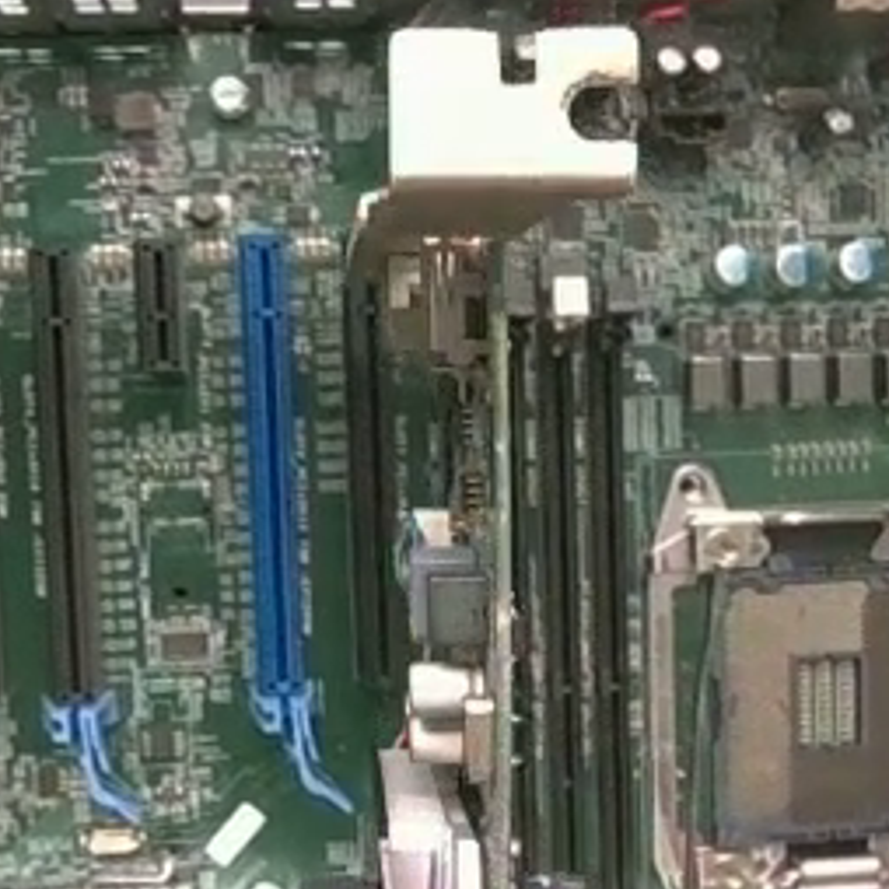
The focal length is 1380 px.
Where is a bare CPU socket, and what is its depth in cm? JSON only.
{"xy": [820, 705], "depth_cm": 29.3}
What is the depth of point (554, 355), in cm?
27.8
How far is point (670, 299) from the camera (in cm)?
28.5
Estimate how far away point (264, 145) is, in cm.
27.6
